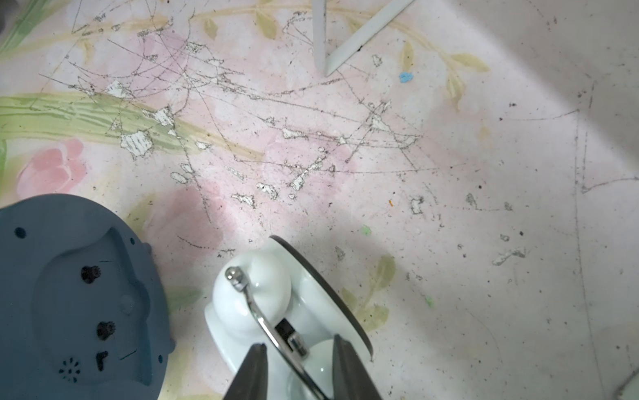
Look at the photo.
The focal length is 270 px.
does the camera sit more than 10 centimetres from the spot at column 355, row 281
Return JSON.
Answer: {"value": true}
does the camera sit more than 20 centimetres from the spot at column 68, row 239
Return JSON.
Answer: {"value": false}
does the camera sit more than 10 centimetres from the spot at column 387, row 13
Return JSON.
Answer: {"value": true}
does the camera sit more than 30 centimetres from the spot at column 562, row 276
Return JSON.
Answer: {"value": false}
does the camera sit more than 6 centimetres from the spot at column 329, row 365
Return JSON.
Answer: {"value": true}
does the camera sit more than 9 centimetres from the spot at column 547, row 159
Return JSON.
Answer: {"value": true}
